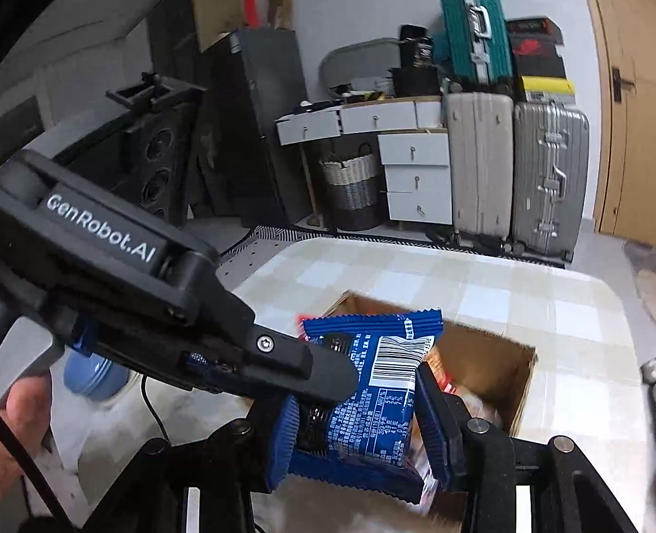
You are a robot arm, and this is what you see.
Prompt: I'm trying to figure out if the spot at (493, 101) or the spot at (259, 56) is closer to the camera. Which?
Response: The spot at (493, 101).

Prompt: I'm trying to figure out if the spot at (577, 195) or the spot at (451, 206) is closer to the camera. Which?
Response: The spot at (577, 195).

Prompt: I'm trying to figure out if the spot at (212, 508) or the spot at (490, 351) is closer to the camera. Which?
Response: The spot at (212, 508).

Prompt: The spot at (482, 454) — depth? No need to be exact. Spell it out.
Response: Six centimetres.

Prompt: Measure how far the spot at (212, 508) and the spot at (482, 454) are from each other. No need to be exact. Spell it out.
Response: Seven centimetres.

